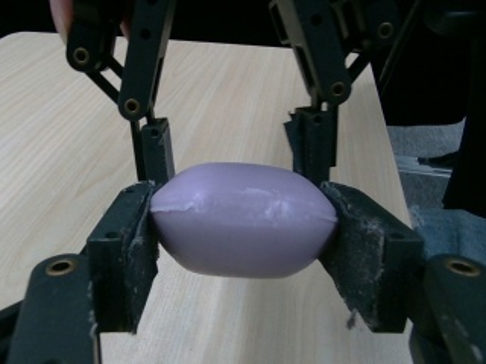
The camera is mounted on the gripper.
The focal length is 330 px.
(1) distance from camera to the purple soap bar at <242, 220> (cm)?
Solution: 8
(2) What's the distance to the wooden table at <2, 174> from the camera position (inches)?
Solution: 11
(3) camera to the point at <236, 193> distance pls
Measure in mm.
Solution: 81
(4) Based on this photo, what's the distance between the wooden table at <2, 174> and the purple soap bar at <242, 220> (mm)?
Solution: 297
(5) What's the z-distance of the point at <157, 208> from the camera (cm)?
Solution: 8
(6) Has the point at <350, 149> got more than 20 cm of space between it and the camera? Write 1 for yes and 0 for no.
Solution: 1
